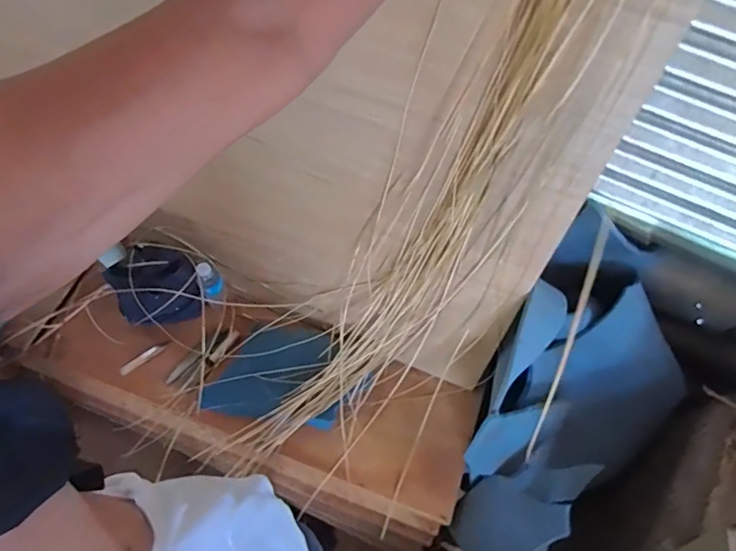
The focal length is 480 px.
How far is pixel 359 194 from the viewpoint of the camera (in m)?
0.947

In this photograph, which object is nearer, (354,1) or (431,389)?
(354,1)

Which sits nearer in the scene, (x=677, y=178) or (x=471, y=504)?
(x=677, y=178)

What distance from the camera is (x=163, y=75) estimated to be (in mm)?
223

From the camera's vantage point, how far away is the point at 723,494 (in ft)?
3.175

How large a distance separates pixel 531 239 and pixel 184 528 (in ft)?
2.236

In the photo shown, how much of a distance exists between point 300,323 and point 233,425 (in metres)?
0.297

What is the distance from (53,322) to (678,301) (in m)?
1.497

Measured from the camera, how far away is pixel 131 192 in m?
0.230

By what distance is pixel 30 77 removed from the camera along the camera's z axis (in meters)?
0.197

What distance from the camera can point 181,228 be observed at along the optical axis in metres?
1.111

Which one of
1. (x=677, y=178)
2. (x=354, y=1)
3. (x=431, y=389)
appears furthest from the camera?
(x=431, y=389)

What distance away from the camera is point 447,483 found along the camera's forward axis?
106.7 cm

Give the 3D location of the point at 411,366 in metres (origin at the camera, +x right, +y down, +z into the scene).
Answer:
(0.103, 0.215, 1.127)

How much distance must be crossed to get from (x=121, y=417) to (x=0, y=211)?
118.6 centimetres

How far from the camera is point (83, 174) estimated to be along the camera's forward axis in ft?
0.641

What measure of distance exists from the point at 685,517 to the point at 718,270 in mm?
481

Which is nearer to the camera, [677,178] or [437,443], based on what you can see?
[677,178]

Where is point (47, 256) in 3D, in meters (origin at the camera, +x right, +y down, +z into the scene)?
(-0.135, -0.008, 0.201)

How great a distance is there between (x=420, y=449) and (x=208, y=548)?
2.565 ft

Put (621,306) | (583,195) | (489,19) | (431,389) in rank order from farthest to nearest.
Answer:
(431,389) → (621,306) → (583,195) → (489,19)

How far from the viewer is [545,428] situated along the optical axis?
1.010 meters

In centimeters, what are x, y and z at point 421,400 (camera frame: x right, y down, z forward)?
(12.5, 29.2, 112.1)
